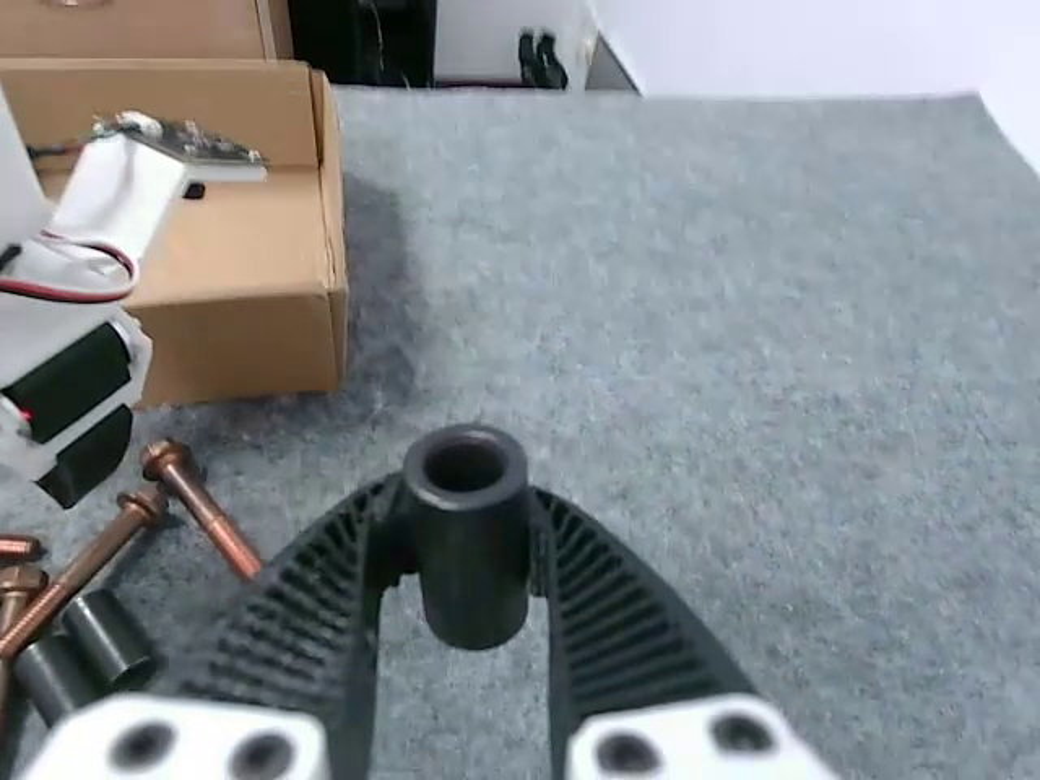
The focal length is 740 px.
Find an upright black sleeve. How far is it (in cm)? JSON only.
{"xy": [467, 528], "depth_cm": 11.4}
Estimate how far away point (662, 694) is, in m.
0.086
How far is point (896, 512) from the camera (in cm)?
32.8
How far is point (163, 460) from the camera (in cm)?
30.1
